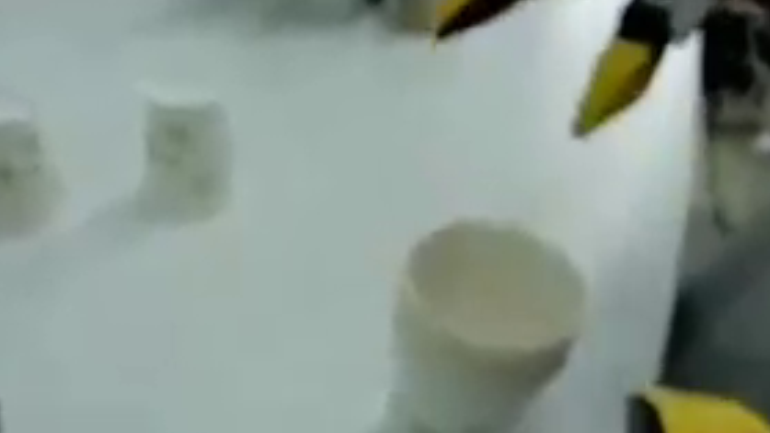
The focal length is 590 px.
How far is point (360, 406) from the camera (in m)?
0.274
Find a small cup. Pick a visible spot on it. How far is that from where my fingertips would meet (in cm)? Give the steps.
Where the fingertips would meet: at (288, 381), depth ~ 12.4 cm
Small cup: at (186, 186), depth ~ 40.4 cm
Forward = object depth - fingertip depth = 40.4 - 12.4 = 28.0 cm
Right of the fingertips ~ -7.6 cm
Down from the fingertips ~ -2.9 cm
Straight-line distance = sqrt(forward**2 + right**2 + down**2) = sqrt(28.0**2 + (-7.6)**2 + (-2.9)**2) = 29.2 cm
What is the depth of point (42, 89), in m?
0.598
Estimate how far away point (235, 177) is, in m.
0.461
